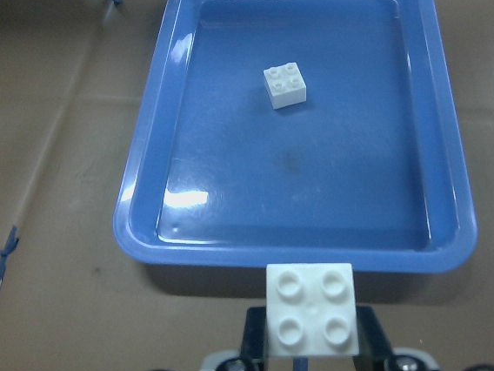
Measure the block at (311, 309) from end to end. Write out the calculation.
True size ≈ 3.1 cm
Endpoints: (311, 264), (313, 356)
Size in pixels = √((313 − 311)² + (356 − 264)²) = 92 px
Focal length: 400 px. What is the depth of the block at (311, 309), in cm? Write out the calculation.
Distance from the camera = focal length × true size / size in pixels = 400 × 3.1 / 92 = 13.5 cm
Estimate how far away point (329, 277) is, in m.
0.149
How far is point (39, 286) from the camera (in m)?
0.310
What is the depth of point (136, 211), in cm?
31.0
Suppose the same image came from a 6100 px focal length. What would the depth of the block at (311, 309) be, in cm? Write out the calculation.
Distance from the camera = focal length × true size / size in pixels = 6100 × 3.1 / 92 = 205.5 cm
